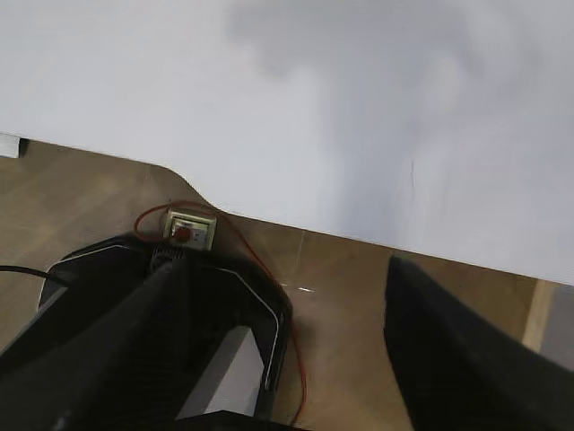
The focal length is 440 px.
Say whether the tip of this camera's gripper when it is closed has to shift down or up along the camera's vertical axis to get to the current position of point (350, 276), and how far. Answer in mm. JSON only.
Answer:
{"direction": "down", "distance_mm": 170}

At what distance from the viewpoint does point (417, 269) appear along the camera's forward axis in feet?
0.367

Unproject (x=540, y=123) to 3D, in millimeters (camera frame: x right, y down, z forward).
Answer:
(180, -54, 319)

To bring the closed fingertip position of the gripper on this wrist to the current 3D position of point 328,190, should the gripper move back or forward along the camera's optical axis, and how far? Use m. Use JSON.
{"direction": "forward", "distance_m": 0.204}

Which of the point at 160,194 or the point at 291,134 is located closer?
the point at 291,134

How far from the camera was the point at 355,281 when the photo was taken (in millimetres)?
1116

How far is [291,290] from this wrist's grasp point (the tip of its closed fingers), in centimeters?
102.2

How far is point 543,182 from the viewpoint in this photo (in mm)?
318

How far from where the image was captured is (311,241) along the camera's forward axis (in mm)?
1120

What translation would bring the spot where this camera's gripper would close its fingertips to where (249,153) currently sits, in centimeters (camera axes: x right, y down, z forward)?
(-2.8, -6.0, 20.8)

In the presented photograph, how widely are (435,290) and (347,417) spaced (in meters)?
1.149

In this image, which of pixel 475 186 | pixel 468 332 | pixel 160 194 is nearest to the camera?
pixel 468 332

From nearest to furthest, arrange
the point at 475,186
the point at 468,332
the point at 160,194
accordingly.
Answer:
the point at 468,332
the point at 475,186
the point at 160,194

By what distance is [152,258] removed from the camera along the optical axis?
0.970 m

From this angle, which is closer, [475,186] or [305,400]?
[475,186]

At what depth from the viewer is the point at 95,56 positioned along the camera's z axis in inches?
13.27

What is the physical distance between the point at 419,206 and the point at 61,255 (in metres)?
1.019

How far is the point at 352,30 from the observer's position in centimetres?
32.8

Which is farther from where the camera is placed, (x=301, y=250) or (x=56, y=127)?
(x=301, y=250)

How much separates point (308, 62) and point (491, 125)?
5.57 inches

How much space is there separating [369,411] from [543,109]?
3.259ft

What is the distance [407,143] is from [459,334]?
256 mm

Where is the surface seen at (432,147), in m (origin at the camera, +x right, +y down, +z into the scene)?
(0.105, -0.037, 0.322)

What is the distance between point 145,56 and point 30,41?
0.297 ft

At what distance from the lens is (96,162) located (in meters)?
1.097

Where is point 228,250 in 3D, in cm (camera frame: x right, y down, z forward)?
(-15.6, 13.3, 113.1)

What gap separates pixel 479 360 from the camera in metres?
0.073
